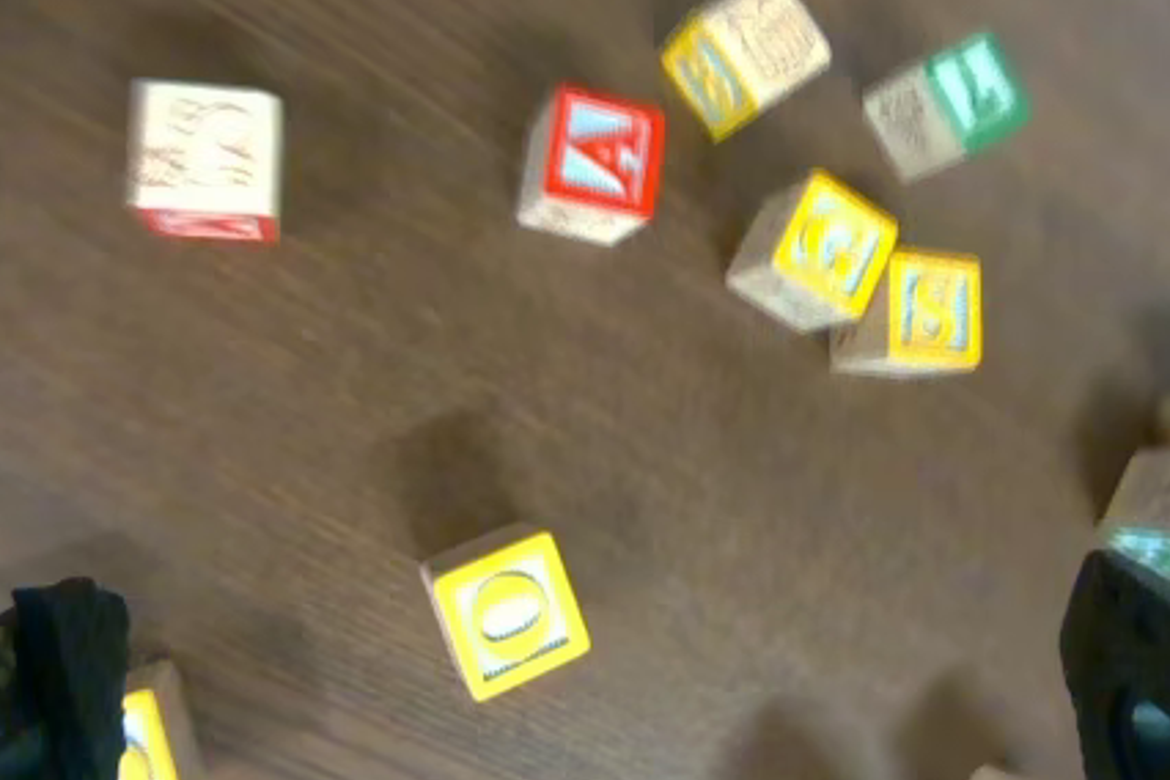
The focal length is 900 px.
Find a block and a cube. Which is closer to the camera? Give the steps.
Block: pixel (210, 130), depth ≈ 20.8 cm
Cube: pixel (745, 50), depth ≈ 25.0 cm
Comparison: 20.8 < 25.0
Closer to the camera: block
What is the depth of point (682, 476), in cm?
25.9
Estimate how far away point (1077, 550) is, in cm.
29.1
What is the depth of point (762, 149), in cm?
28.2
